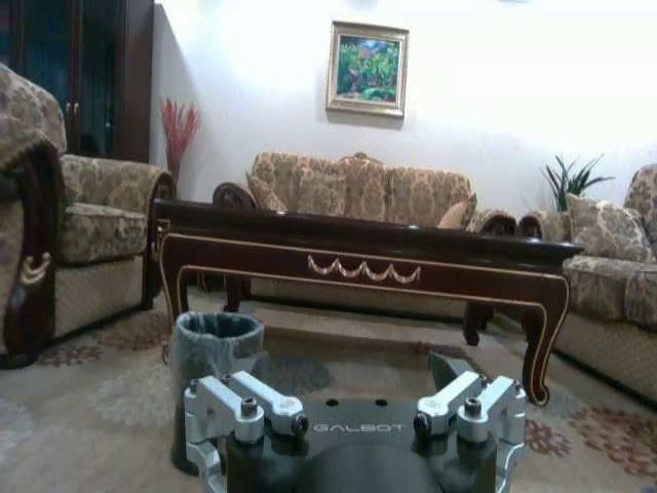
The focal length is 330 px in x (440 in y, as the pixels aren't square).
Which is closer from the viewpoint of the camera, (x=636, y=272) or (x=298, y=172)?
(x=636, y=272)

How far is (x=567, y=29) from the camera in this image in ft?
10.289

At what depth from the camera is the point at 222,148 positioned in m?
3.328

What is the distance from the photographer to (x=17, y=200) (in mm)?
1158

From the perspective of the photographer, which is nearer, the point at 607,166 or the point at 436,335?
the point at 436,335

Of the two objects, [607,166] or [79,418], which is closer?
[79,418]

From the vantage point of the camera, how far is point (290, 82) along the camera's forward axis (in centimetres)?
329.5

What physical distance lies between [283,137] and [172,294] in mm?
2229

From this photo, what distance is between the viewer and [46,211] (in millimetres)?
1226

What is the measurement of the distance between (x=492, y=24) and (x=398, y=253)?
2818mm

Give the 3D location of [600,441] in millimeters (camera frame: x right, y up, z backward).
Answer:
(905, -475, -1116)

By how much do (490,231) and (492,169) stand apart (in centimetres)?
113.7

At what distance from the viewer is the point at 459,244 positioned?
4.244 feet

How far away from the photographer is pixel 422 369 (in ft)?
5.143

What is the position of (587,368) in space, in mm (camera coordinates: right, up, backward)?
(1310, -441, -1692)

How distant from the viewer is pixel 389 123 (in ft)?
10.816

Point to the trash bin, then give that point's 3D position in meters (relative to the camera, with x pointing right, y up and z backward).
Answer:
(216,354), at (-0.274, -0.181, -0.788)

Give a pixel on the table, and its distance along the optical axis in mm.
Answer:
(358, 262), 1320 mm

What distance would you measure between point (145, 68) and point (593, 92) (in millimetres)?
4287
